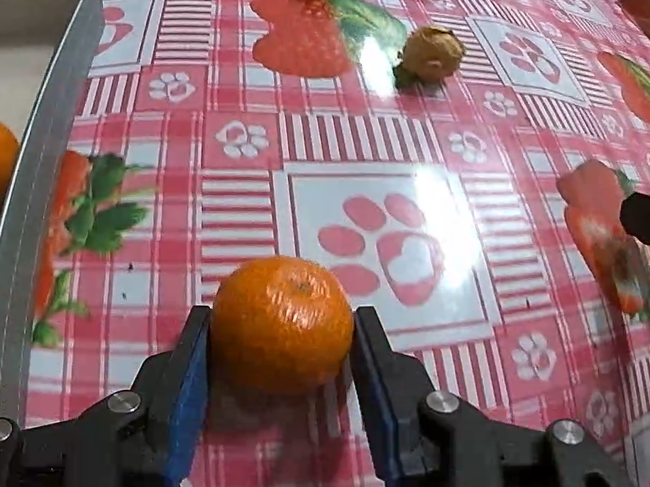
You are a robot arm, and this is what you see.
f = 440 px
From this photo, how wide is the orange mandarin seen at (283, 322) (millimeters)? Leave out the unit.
35

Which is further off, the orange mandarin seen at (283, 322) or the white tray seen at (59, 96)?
white tray

